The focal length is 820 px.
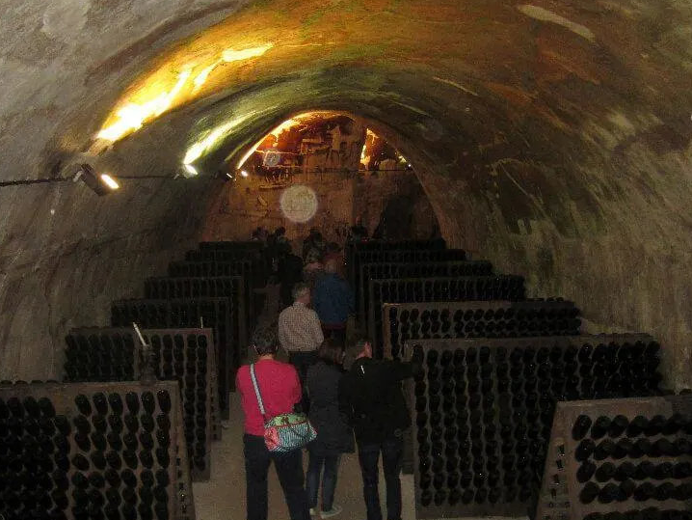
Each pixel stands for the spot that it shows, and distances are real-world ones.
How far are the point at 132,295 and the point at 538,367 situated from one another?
532 cm

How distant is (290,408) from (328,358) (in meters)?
0.51

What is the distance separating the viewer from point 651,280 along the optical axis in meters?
6.24

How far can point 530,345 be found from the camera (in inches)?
221

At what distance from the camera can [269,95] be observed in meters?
8.94

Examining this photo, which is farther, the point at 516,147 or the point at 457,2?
the point at 516,147

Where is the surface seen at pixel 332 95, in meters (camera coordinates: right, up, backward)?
(-0.16, 2.05, -10.26)

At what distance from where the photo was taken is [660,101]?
14.8 feet

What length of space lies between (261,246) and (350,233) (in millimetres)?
8450

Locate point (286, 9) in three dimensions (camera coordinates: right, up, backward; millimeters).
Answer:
(-336, 1413, -4647)

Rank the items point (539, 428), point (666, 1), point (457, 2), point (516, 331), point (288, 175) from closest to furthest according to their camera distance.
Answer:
1. point (666, 1)
2. point (457, 2)
3. point (539, 428)
4. point (516, 331)
5. point (288, 175)

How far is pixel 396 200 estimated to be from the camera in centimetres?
2379

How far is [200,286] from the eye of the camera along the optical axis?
901 centimetres

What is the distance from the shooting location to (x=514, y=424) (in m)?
5.45

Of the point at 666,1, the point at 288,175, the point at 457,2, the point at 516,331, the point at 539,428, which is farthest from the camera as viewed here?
the point at 288,175

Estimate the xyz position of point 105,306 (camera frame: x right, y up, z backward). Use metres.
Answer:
(-2.34, -0.45, -7.90)

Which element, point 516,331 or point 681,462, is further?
point 516,331

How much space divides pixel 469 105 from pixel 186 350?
3.60 meters

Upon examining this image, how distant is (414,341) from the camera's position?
5.52m

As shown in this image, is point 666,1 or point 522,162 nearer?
point 666,1

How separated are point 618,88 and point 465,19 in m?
0.97

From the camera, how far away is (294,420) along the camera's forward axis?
15.7 ft

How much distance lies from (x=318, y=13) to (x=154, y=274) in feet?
22.1
